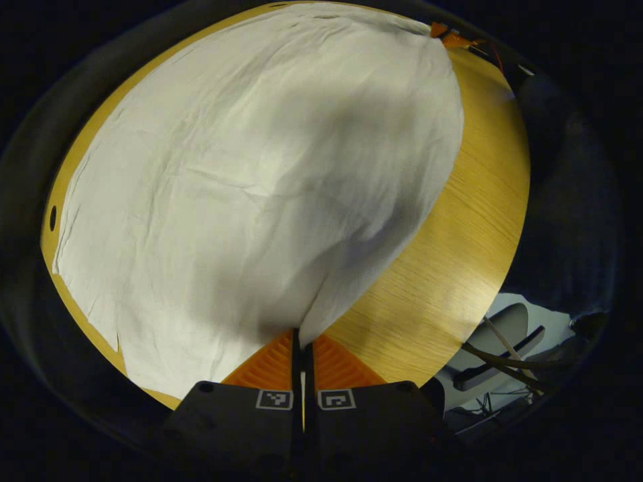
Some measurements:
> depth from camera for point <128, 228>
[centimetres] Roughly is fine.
14 centimetres
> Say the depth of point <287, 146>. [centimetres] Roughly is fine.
13 centimetres
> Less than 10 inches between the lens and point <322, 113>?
yes
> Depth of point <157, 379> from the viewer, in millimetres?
142 millimetres
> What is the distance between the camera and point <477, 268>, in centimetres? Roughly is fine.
13 centimetres
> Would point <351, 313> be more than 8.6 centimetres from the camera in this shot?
yes
